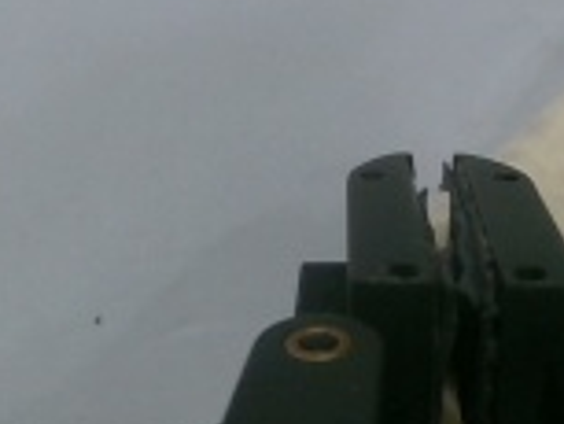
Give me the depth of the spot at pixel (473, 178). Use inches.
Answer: 3.8 inches or so.
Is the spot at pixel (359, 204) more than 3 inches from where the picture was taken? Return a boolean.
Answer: True
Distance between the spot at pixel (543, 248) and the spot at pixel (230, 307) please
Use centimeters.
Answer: About 4.6 centimeters, straight-line.
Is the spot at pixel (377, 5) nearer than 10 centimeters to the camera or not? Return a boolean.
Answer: False
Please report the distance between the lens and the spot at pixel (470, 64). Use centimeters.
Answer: Roughly 13.2 centimeters.
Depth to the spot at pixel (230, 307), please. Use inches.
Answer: Roughly 4.3 inches from the viewpoint.
